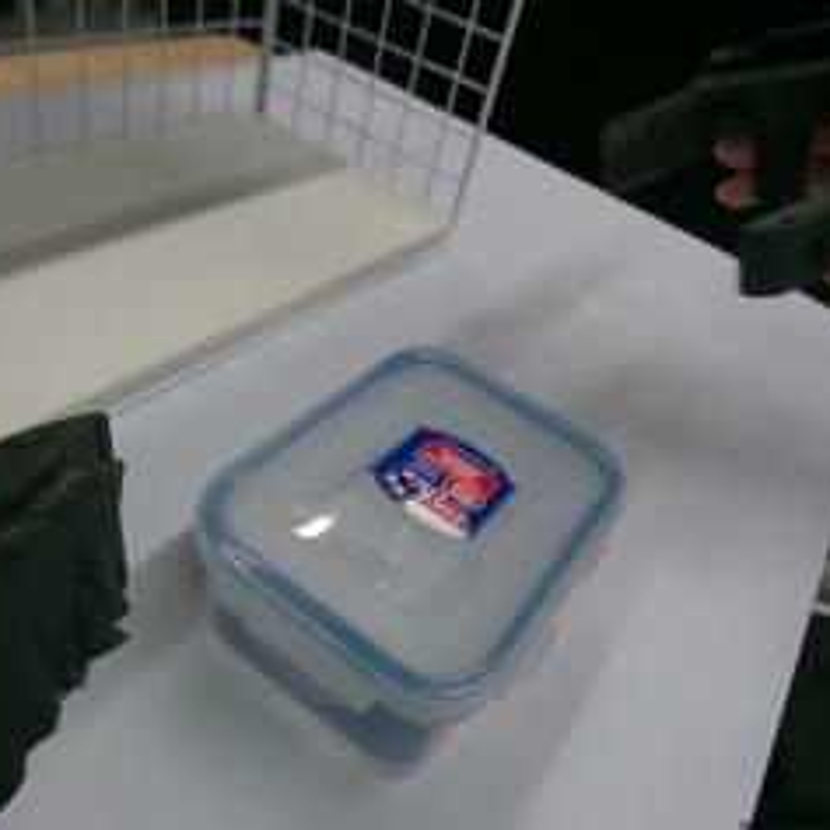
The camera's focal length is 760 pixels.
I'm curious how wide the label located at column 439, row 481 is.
About 3.6 centimeters.
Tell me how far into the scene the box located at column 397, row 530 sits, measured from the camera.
Around 20.7 centimeters.
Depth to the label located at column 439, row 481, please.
Maybe 22.3 centimeters.
